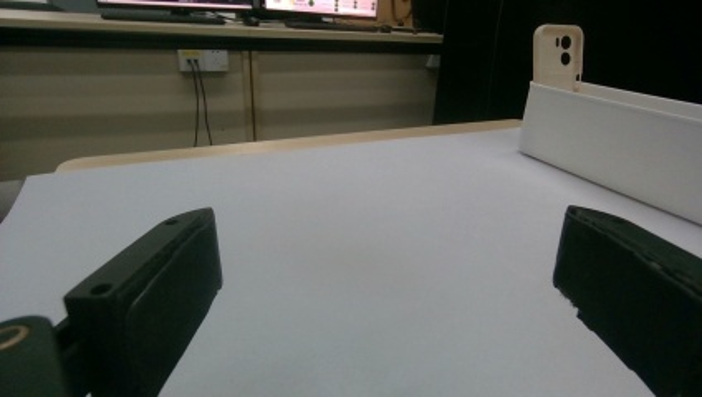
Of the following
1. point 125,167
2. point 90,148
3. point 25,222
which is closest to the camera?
point 25,222

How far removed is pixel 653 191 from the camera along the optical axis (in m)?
0.367

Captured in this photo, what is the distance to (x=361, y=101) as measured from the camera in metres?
1.747

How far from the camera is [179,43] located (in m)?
0.974

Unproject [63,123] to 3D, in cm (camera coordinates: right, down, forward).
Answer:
(-96.8, -25.6, 119.8)

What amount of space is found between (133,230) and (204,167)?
117 mm

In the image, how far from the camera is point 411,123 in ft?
6.406

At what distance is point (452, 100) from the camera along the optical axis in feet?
4.790

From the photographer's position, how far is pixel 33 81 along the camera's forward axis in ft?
3.666

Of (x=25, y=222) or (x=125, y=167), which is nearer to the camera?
(x=25, y=222)

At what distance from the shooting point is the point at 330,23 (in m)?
1.655

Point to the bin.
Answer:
(611, 153)

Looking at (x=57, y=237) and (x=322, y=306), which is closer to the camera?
(x=322, y=306)

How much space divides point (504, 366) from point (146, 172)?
0.353 meters

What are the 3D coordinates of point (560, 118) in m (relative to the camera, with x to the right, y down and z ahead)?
(0.252, -0.098, 0.432)

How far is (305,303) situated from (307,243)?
0.208ft

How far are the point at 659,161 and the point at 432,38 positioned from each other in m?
1.198

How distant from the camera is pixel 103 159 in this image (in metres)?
0.438
